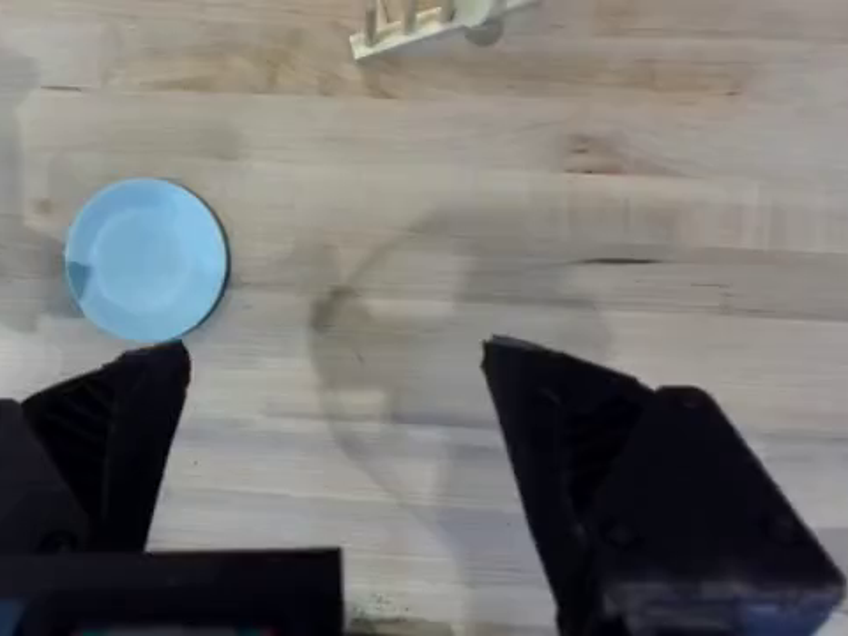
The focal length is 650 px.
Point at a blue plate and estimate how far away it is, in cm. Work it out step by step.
Pixel: (143, 248)
Opposite edges: (66, 260), (228, 260)
Size in the image = 228 - 66 = 162 px
Real size ≈ 11.7 cm
Depth = focal length × real size / size in the image = 650 × 11.7 / 162 = 46.9 cm
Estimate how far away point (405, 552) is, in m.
0.460
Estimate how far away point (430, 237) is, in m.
0.446
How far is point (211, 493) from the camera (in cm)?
46.7
